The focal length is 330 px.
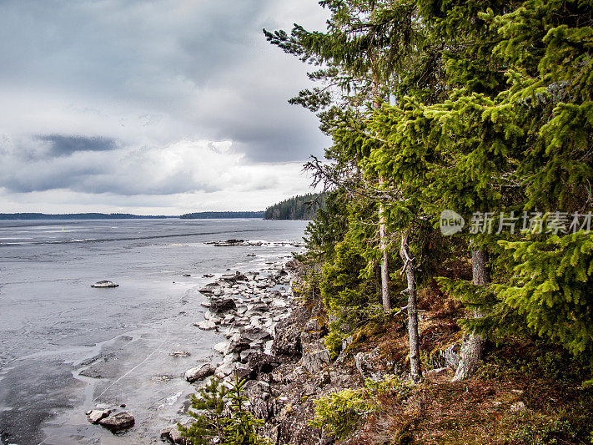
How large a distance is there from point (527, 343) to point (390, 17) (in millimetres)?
7224

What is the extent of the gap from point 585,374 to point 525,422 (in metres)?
1.64

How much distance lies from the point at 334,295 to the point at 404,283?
10.6ft

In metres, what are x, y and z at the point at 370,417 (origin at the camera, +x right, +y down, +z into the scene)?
(1.47, 3.85, 6.47)

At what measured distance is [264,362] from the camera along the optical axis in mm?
15670

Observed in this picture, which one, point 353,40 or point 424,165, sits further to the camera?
point 353,40

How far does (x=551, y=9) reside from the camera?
338 cm

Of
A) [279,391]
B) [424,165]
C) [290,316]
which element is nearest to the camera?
[424,165]

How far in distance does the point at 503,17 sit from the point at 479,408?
569cm

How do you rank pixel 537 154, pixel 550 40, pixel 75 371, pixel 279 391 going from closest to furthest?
pixel 550 40
pixel 537 154
pixel 279 391
pixel 75 371

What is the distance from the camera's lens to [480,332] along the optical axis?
13.8ft

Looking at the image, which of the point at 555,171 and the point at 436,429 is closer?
the point at 555,171

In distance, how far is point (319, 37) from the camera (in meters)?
7.46

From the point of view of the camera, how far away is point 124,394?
1477 cm

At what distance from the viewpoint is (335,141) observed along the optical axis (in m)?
6.26

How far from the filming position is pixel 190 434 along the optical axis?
19.0 ft

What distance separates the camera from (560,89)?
3694 mm

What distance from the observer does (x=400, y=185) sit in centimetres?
649

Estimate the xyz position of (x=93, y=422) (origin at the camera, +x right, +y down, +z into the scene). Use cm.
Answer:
(-804, 790, 1275)

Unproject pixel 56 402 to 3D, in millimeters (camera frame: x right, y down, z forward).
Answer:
(-10718, 8002, 14317)

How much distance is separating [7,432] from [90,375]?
472 centimetres

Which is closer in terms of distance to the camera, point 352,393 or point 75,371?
point 352,393

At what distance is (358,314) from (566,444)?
8.63 m
